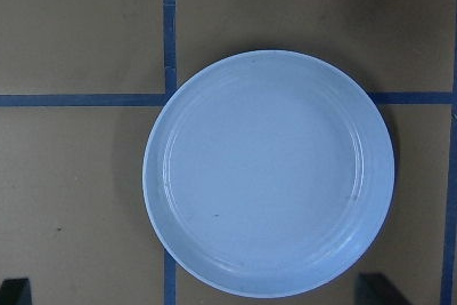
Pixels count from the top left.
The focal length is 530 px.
1. For the blue plate seen at <268, 170>, what's the left/right correction for the gripper, in centimetres? Digits only. Count right as positive.
+8.5
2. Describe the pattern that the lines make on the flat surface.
Dark blue straight lines cross at right angles, forming a grid.
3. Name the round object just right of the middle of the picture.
A plate
4. Along the gripper's pointing direction, would the blue plate seen at <268, 170> lie beyond a 20 cm advance? True or false?
True.
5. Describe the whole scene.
A round, light blue plate with a raised rim sits empty on a flat brownish-grey surface, seen from above. Dark blue lines divide the surface into a grid, and the plate covers part of them. Dark shapes, probably the gripper's tips, show at the bottom edge.
